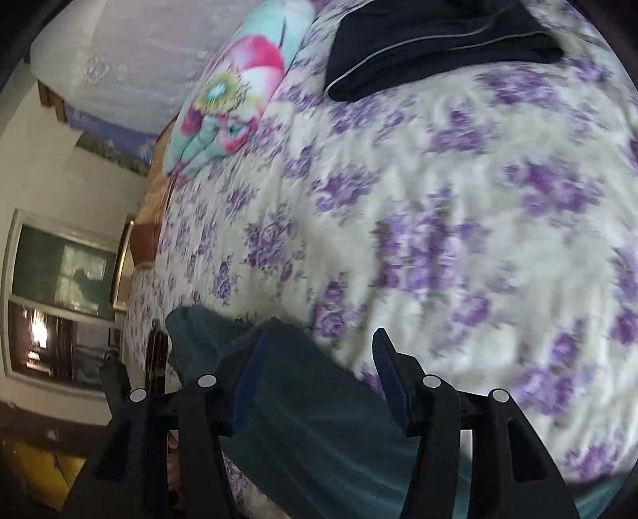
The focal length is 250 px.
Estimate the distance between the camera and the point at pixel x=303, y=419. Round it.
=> 15cm.
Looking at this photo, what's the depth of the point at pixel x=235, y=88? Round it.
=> 28cm.
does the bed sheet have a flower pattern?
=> Yes, purple flowers on white.
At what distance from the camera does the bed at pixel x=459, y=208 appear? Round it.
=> 13cm.
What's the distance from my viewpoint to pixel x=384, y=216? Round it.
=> 17cm.
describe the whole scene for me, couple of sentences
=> Wrist-cam view over a bed with a white sheet covered in purple flowers. A teal cloth lies near the black gripper fingers, with a folded dark garment and a bright floral-print bundle further up the bed. A white-framed window is on the wall at the left.
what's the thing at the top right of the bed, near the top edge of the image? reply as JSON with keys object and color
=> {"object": "folded garment", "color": "dark navy or black with light piping"}
